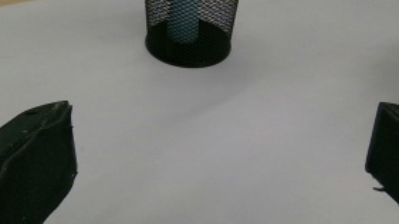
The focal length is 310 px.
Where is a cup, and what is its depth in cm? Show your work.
Pixel: (187, 10)
Edges: (145, 5), (236, 5)
Span in pixels = 236 − 145 = 91 px
True span ≈ 7.5 cm
Depth = focal length × true span / span in pixels = 310 × 7.5 / 91 = 25.5 cm
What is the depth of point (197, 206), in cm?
17.7
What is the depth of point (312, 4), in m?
0.409
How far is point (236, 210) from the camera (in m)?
0.177
